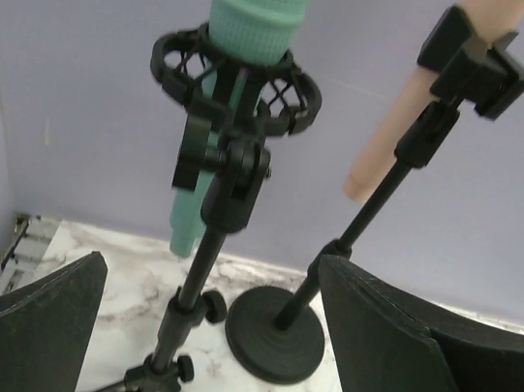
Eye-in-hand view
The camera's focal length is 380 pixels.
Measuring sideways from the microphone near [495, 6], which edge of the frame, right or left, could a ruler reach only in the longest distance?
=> left
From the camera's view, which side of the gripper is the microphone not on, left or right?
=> left
